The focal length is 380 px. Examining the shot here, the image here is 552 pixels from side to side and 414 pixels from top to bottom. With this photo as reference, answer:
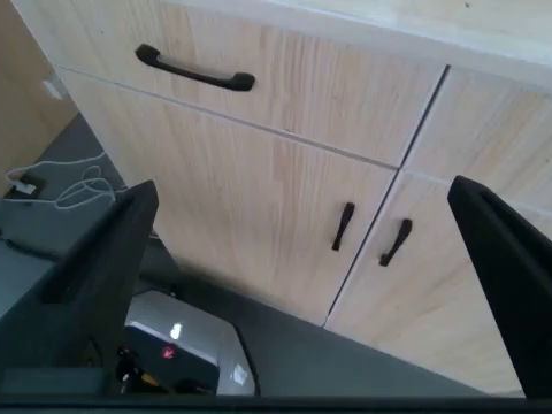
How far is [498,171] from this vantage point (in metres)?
0.37

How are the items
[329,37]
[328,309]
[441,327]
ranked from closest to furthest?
[329,37], [441,327], [328,309]

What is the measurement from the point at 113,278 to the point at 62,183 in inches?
57.21

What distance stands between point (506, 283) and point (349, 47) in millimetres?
255

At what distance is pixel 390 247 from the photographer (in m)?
0.58

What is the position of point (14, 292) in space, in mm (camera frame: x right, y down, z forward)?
(-833, 273, 1192)

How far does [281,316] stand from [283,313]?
0.045 ft

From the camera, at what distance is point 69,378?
0.198ft

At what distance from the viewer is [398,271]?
65.0 cm

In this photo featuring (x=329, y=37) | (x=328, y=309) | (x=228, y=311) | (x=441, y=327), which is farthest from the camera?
(x=228, y=311)

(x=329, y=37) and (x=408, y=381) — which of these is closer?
(x=329, y=37)

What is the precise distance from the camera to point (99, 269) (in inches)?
3.31

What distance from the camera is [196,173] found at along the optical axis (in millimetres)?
611

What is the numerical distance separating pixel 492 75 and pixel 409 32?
0.236 feet

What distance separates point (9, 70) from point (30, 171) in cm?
35.8

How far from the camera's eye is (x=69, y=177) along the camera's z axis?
1348 mm

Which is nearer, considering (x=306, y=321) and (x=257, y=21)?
(x=257, y=21)

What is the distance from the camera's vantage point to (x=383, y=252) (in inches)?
23.71

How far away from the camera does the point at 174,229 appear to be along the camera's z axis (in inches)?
36.67

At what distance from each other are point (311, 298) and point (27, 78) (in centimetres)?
117.5

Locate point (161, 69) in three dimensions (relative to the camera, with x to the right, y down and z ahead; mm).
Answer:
(-119, -142, 390)

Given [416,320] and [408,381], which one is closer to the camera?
[416,320]

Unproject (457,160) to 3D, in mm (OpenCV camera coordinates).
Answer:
(179, -46, 372)
